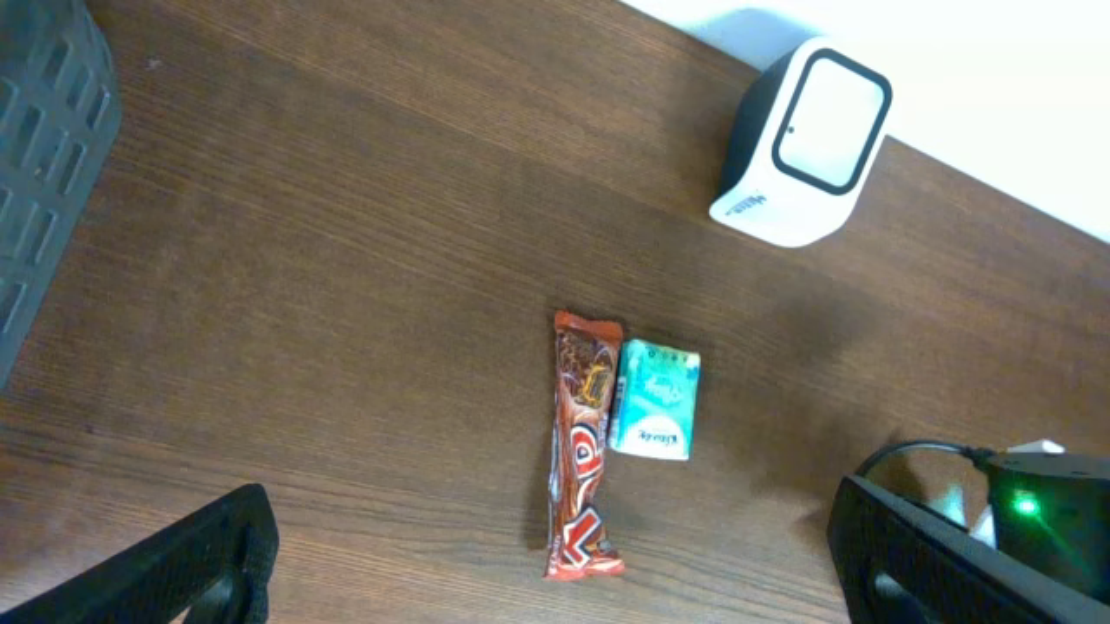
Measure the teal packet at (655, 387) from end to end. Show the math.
Actual span ~ 7.4 cm
Edges: (647, 457), (661, 347)
Apparent span = sqrt((661 - 647)**2 + (457 - 347)**2) = 111 px
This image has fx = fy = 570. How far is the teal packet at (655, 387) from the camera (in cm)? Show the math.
Distance from the camera = focal length * actual span / apparent span = 570 * 7.4 / 111 = 38.0 cm
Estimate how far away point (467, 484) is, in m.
0.369
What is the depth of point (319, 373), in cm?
34.9
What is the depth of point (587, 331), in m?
0.392
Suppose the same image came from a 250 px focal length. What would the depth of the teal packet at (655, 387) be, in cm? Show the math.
Distance from the camera = focal length * actual span / apparent span = 250 * 7.4 / 111 = 16.7 cm
